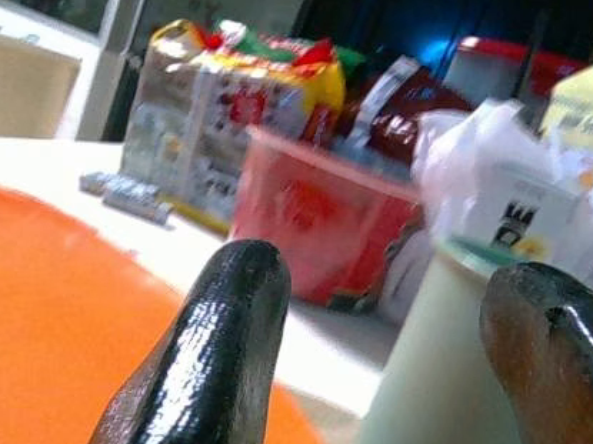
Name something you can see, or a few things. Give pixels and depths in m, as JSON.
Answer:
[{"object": "green mug", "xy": [452, 434], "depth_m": 0.149}]

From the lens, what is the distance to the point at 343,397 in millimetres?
238

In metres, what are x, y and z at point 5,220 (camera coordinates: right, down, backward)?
(-0.123, 0.000, -0.252)

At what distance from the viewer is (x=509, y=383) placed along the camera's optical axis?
9.3 centimetres

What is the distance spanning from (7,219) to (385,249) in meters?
0.193

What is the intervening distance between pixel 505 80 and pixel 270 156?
0.242 metres

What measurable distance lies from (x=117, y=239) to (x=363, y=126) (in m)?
0.208

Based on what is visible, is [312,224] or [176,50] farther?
[176,50]

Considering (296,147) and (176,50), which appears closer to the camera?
(296,147)

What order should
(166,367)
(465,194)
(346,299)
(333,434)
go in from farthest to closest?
1. (346,299)
2. (465,194)
3. (333,434)
4. (166,367)

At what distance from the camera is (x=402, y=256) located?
33.4 cm

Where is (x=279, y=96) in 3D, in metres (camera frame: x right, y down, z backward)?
(-0.012, -0.089, -0.412)

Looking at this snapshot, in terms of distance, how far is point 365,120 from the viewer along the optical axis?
44.5 cm

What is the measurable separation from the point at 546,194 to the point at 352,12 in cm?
36.7

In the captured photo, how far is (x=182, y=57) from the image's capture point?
0.446 meters

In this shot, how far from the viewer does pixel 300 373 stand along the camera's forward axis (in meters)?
0.247

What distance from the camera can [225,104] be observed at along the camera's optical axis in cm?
42.4

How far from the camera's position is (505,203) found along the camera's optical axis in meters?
0.284
